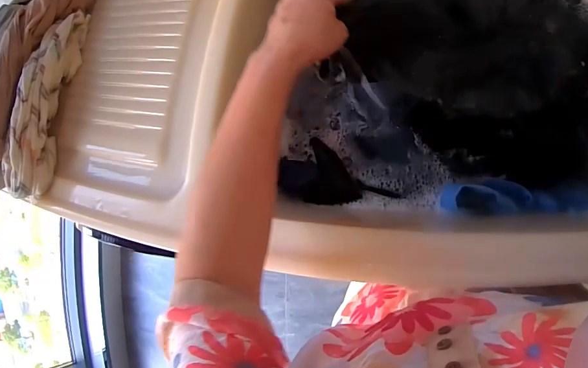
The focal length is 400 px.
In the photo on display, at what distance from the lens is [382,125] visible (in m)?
0.511

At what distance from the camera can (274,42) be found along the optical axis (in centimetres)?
33.1

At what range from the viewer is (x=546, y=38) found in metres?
0.416

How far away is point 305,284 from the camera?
126.5cm

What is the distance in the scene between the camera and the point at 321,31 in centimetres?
33.2

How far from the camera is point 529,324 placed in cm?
23.5

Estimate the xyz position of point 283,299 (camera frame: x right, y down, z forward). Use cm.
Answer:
(-5.2, 37.5, 127.9)

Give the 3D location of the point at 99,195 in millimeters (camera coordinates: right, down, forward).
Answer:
(-259, 28, 483)

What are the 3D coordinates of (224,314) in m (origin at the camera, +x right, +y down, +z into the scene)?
(-0.053, 0.091, 0.270)

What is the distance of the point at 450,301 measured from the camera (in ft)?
1.037

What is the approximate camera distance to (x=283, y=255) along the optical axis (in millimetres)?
441

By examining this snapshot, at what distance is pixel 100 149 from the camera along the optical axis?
1.728ft

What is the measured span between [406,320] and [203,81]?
33.7 cm

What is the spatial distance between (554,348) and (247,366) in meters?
0.194
